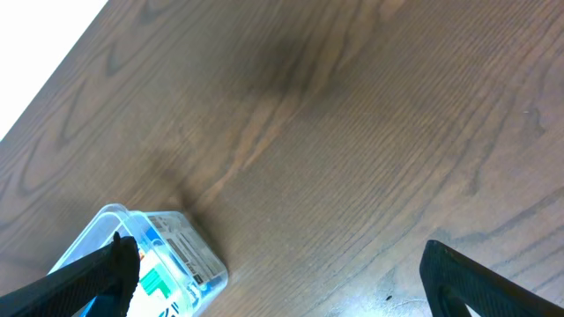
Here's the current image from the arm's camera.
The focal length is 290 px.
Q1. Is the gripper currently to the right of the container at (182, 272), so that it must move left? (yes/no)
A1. Yes.

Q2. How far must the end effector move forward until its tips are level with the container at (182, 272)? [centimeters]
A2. 13.0 cm.

